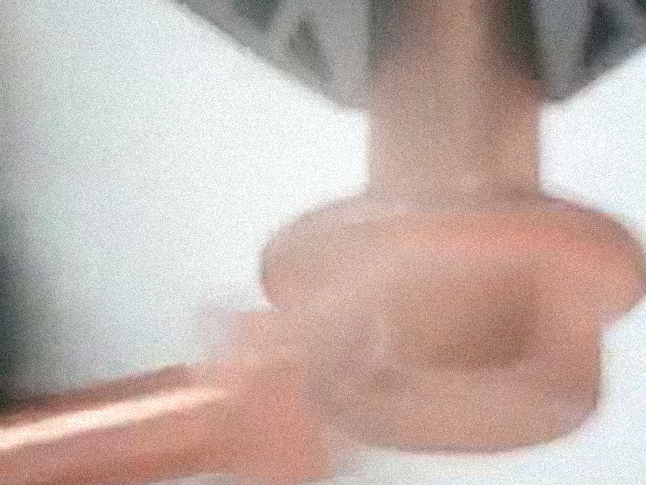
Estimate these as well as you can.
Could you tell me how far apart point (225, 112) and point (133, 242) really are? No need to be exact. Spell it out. Four centimetres
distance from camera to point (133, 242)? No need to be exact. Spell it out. Twenty centimetres
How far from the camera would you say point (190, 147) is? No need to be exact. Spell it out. Twenty centimetres
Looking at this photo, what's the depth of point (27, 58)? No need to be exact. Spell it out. Nineteen centimetres
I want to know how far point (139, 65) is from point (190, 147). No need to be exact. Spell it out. Two centimetres
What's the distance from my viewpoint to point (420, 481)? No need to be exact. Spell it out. Twenty-two centimetres
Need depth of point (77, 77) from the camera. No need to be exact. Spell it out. Twenty centimetres
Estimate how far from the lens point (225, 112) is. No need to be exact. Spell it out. Twenty centimetres
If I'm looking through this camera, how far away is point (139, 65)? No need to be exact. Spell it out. Twenty centimetres
